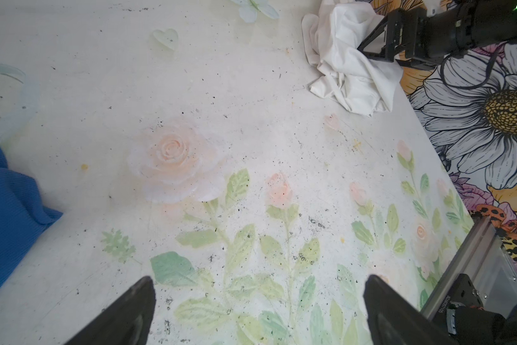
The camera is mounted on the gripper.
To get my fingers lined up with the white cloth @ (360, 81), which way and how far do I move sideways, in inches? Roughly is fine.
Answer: right 8 in
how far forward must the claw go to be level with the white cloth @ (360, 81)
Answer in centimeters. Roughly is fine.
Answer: approx. 37 cm
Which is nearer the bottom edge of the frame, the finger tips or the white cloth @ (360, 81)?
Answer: the finger tips
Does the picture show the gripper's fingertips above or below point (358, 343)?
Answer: above
